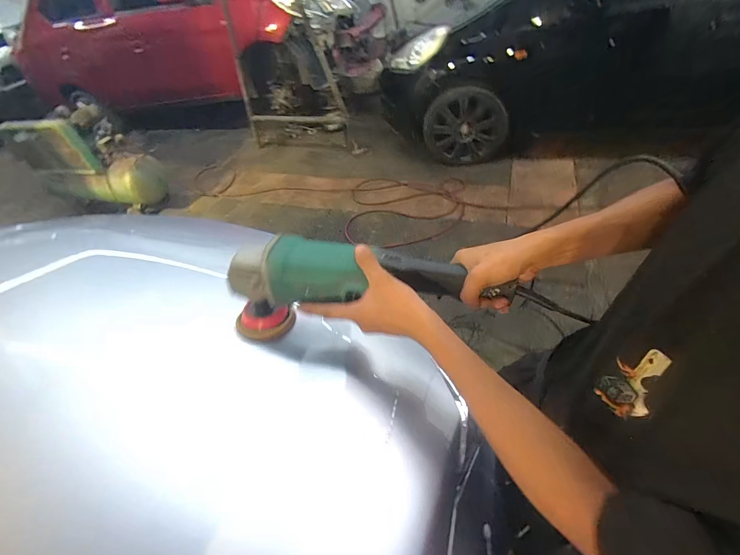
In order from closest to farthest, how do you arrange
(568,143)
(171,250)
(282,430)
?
(171,250) < (282,430) < (568,143)

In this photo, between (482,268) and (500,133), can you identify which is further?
(500,133)

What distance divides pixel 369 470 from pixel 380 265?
1010 millimetres

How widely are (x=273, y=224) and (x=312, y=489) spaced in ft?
6.024

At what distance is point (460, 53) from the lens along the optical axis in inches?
73.72

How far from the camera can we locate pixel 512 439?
1.107 feet

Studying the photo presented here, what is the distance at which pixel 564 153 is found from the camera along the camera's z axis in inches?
83.58

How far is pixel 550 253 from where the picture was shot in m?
0.413

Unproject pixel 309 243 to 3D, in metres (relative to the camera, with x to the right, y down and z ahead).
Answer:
(-0.084, -0.047, 0.468)

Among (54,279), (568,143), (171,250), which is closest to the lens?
(171,250)

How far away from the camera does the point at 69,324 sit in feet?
5.847

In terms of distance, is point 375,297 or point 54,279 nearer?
point 375,297

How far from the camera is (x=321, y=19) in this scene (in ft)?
7.541

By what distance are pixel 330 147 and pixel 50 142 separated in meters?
1.744

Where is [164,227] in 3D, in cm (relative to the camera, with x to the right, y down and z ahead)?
(-62.4, -15.2, 101.8)

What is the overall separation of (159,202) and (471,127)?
2199 mm

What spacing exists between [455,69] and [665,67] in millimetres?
1052

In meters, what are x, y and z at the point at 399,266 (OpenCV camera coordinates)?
(0.039, -0.015, 0.439)

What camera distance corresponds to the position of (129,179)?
2135 mm

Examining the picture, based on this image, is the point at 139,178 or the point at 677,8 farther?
the point at 139,178

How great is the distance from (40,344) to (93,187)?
3.434 ft

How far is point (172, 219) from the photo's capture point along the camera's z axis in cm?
101.3

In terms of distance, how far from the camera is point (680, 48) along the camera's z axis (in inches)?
65.39
